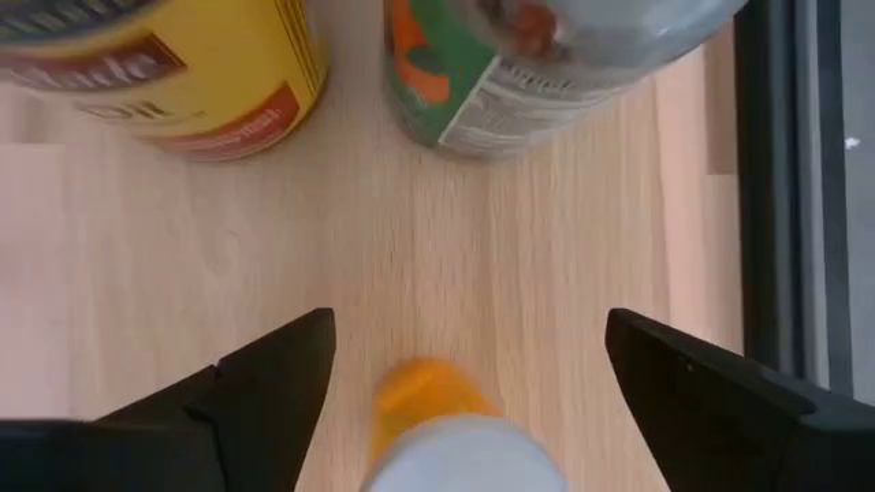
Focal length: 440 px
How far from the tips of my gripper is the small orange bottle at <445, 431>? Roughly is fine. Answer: 3cm
